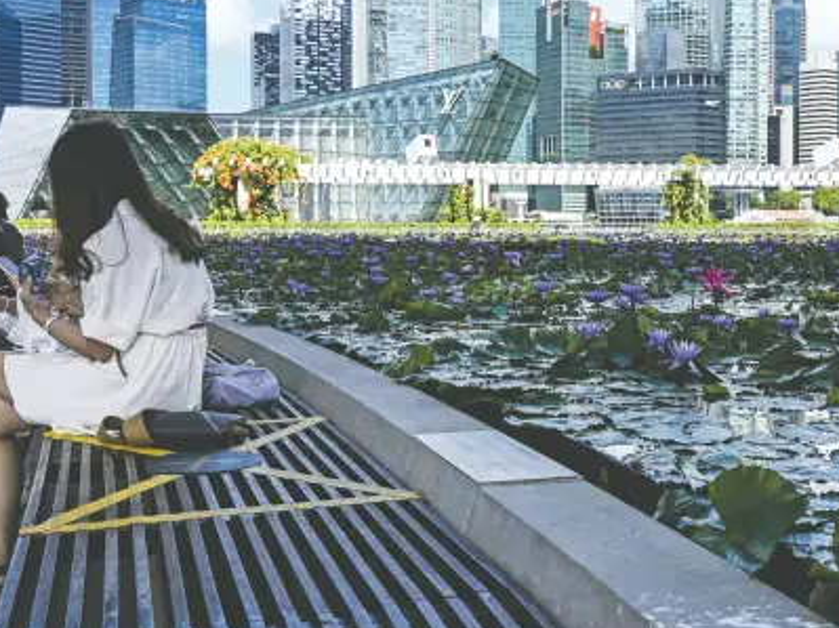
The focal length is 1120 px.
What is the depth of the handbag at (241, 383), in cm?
404.3
